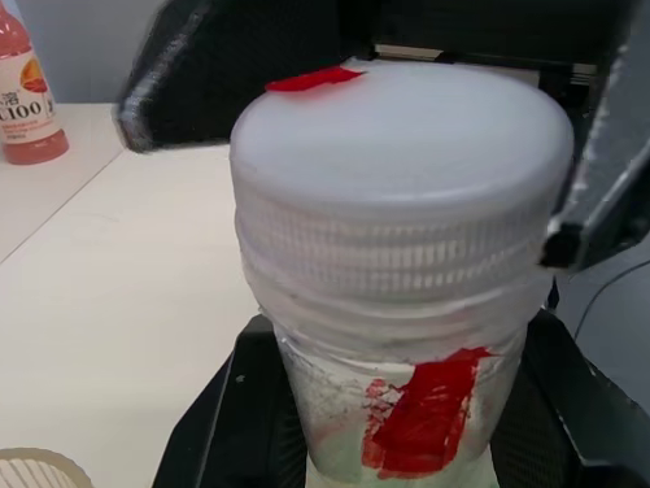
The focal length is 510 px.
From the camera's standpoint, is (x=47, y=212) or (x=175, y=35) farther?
(x=47, y=212)

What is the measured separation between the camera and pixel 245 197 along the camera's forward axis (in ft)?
0.179

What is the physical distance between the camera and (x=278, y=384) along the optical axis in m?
0.062

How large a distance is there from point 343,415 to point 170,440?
0.021 m

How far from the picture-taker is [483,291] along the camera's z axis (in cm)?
5.0

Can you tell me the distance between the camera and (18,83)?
51.0cm

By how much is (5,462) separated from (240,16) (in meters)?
0.145

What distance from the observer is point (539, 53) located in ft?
0.303

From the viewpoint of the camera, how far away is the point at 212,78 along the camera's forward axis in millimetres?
67

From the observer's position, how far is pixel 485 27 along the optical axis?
94 millimetres

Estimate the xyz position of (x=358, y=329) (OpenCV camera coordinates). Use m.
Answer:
(0.003, 0.009, 0.051)

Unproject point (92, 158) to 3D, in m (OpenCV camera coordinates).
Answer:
(-0.244, -0.089, 0.543)

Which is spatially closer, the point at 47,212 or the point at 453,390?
the point at 453,390

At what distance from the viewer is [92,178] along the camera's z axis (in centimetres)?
50.6

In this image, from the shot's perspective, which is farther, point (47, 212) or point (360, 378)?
point (47, 212)

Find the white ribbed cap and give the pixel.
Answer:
(402, 166)

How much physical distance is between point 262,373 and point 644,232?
49 mm
